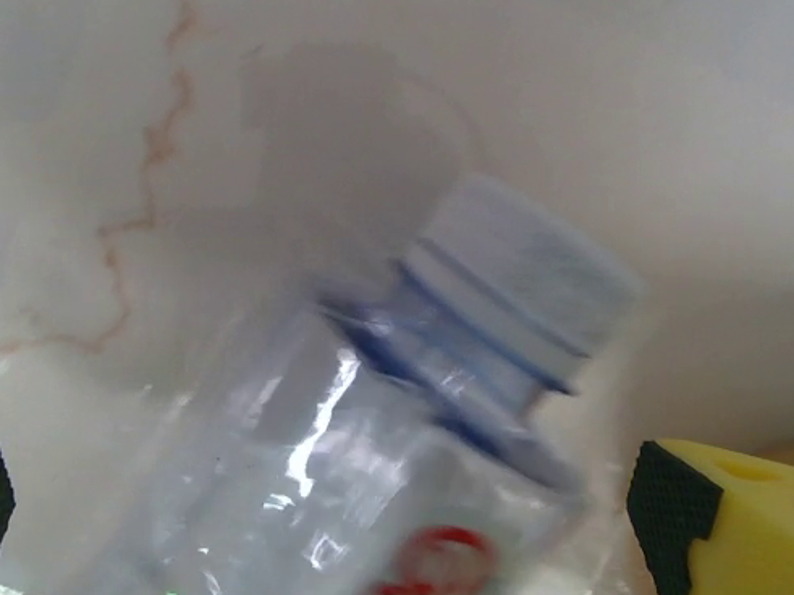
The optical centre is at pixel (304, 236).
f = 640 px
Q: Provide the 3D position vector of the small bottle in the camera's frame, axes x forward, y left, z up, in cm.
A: 12.0, -1.0, -4.5
